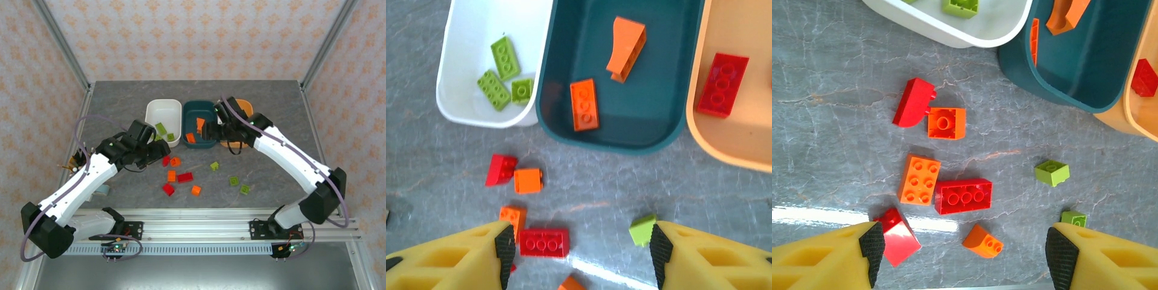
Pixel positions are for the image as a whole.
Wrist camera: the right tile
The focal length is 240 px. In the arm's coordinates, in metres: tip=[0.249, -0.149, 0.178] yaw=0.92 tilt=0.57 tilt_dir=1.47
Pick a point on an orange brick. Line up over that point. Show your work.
Orange brick: pixel (920, 179)
Going straight down, the gripper lands at: (887, 157)
Error right in the image ≈ 0.027 m
Error up in the image ≈ -0.024 m
Image right, in the arm's axes = (cos(yaw), sin(yaw)) = (cos(0.92), sin(0.92)) = (0.606, 0.796)
Image up, in the arm's axes = (-sin(yaw), cos(yaw)) = (-0.796, 0.606)
Move = error right · image right + error up · image up = 0.027 · (0.606, 0.796) + (-0.024) · (-0.796, 0.606) = (0.035, 0.007) m
Target = tip + move = (0.249, -0.149) + (0.035, 0.007) = (0.284, -0.142) m
Length of the move = √(0.035² + 0.007²) = 0.036 m
Already lined up (within 0.02 m)? 0.036 ≥ 0.02, so no
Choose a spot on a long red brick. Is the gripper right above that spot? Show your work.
Long red brick: pixel (963, 195)
Going straight down, the gripper lands at: (887, 157)
Error right in the image ≈ 0.077 m
Error up in the image ≈ -0.052 m
Image right, in the arm's axes = (cos(yaw), sin(yaw)) = (cos(0.92), sin(0.92)) = (0.606, 0.796)
Image up, in the arm's axes = (-sin(yaw), cos(yaw)) = (-0.796, 0.606)
Move = error right · image right + error up · image up = 0.077 · (0.606, 0.796) + (-0.052) · (-0.796, 0.606) = (0.088, 0.030) m
Target = tip + move = (0.249, -0.149) + (0.088, 0.030) = (0.337, -0.119) m
Length of the move = √(0.088² + 0.030²) = 0.093 m
Lined up (within 0.02 m)? 0.093 ≥ 0.02, so no
